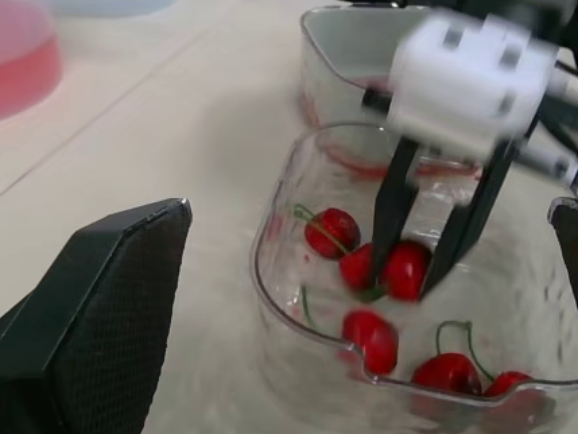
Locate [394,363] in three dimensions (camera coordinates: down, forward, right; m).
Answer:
(0.066, 0.243, 0.048)

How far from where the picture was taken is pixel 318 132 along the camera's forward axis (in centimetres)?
28.9

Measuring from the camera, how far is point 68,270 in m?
0.070

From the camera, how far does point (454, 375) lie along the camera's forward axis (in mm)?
237

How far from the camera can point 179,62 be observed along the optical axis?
0.497 meters

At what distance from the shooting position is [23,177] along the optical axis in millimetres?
360

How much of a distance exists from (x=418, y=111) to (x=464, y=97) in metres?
0.016

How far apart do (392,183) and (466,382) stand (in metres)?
0.095

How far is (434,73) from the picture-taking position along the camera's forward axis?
0.501 feet

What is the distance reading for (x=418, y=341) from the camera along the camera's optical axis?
27.3 centimetres

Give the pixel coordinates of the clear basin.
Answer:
(336,42)

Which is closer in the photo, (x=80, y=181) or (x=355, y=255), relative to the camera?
(x=355, y=255)

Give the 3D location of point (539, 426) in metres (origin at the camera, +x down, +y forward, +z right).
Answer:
(0.084, 0.212, 0.101)

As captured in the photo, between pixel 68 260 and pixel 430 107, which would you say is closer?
pixel 68 260

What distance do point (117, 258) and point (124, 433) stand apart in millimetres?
23

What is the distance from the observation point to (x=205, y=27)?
1.851 ft

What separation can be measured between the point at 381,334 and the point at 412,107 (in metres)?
0.115

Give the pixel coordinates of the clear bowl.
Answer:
(297,356)

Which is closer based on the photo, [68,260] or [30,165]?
[68,260]
